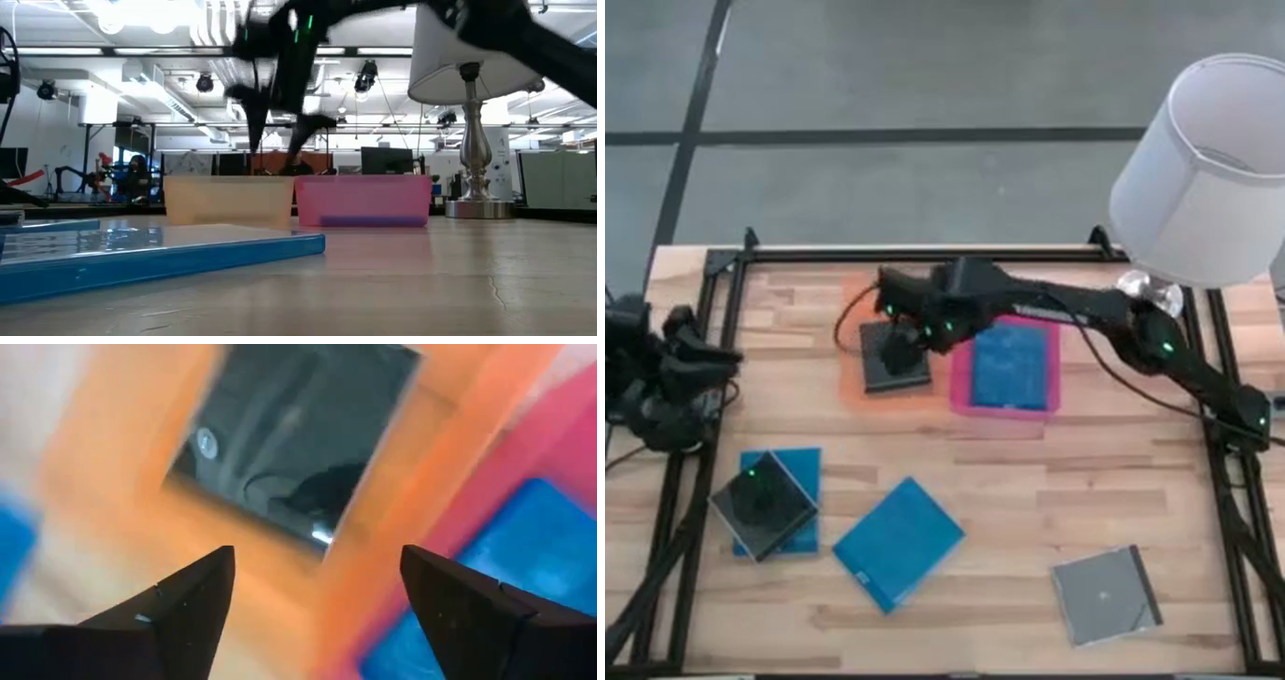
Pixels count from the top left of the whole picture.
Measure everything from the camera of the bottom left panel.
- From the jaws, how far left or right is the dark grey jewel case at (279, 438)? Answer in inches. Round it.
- left 1 inch
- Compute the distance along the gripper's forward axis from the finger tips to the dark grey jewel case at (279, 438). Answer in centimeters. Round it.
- 12 centimeters
